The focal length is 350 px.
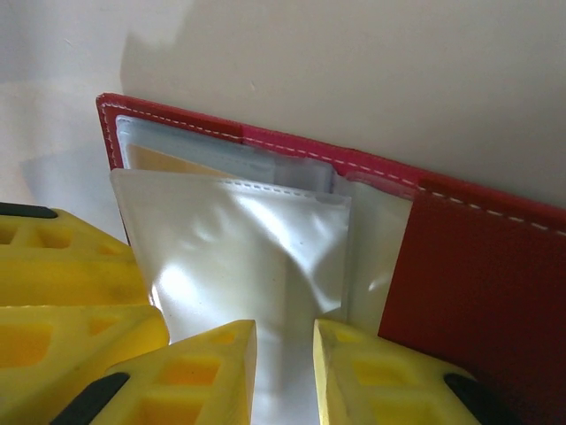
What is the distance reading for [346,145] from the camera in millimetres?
71

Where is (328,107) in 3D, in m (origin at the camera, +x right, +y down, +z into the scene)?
(0.009, -0.021, 0.070)

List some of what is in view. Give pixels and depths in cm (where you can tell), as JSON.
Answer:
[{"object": "crumpled clear sleeve", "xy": [256, 248]}, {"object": "red cover", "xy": [478, 274], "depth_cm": 6.2}]

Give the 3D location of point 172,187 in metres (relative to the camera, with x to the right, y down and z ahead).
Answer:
(-0.025, -0.006, 0.080)

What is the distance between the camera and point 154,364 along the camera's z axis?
67mm

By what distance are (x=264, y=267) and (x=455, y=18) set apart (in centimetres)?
6.2

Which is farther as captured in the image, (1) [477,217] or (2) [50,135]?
(2) [50,135]

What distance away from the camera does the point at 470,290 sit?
6.3 centimetres

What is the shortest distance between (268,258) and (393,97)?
0.145 feet

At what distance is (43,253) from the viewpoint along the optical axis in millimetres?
90

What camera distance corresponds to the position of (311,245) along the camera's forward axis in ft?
0.252

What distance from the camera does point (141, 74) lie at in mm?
99

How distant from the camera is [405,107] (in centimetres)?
6.1

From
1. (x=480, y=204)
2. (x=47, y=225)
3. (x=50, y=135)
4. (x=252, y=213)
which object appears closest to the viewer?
(x=480, y=204)

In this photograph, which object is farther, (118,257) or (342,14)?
(118,257)

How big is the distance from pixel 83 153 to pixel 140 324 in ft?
0.306

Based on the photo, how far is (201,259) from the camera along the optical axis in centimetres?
9.0
